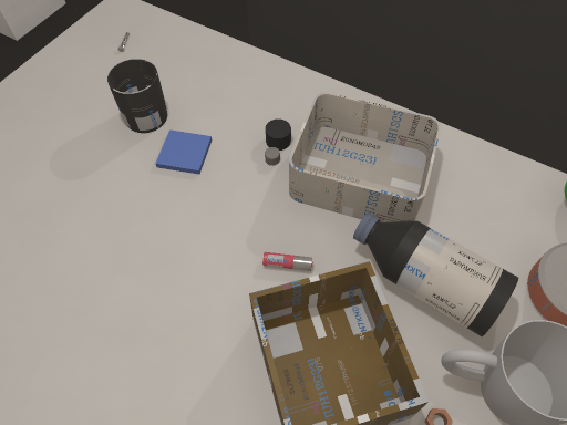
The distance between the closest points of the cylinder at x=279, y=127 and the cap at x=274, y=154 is 0.6cm.
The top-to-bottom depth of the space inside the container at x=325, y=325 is 6.1cm.
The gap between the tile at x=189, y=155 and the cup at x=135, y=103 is 1.7cm.
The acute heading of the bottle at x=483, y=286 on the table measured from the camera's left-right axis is 36 deg.
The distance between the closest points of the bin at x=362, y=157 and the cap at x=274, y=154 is 2.3cm.
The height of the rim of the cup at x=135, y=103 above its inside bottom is 6.4cm.
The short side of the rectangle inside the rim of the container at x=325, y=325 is 10.1cm.
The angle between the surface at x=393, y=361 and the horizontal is 90 deg.
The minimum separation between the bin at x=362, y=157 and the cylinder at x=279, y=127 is 2.0cm.
